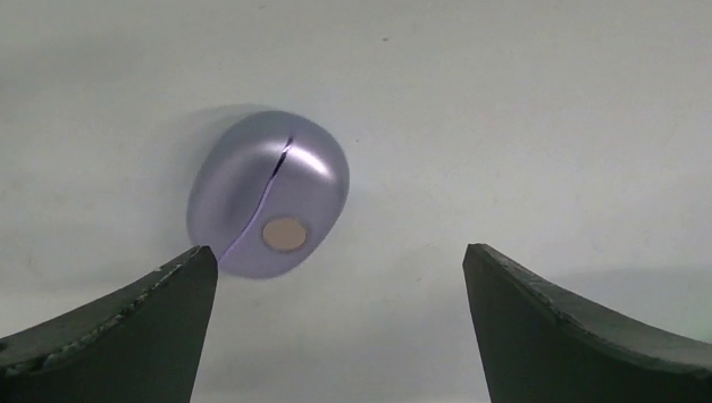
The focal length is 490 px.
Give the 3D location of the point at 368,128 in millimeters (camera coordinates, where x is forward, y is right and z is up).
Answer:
(169, 4, 25)

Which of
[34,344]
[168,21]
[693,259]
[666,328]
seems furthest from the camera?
[666,328]

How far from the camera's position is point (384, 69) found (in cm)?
15.7

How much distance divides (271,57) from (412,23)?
0.045 m

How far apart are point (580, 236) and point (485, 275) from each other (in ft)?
0.309

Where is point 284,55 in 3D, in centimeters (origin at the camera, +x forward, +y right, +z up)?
(15.3, -2.3, 4.6)

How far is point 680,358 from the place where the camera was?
0.215 feet

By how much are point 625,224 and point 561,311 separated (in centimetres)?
12.7

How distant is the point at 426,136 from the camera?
0.564 ft

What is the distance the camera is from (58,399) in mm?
67

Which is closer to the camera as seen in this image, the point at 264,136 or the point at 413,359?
the point at 264,136

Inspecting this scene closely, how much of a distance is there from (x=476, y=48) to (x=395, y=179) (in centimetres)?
5.4

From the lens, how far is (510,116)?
16.8cm

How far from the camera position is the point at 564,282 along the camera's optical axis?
217 millimetres

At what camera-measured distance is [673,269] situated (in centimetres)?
21.5

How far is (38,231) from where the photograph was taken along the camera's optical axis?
192 mm

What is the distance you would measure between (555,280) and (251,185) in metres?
0.141

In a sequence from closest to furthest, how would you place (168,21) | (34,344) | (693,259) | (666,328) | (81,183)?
(34,344)
(168,21)
(81,183)
(693,259)
(666,328)

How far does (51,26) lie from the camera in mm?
145

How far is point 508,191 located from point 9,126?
18.0 cm

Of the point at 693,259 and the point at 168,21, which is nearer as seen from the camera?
the point at 168,21

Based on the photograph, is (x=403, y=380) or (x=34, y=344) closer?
(x=34, y=344)

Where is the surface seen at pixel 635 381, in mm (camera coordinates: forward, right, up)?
(63, 36, -23)
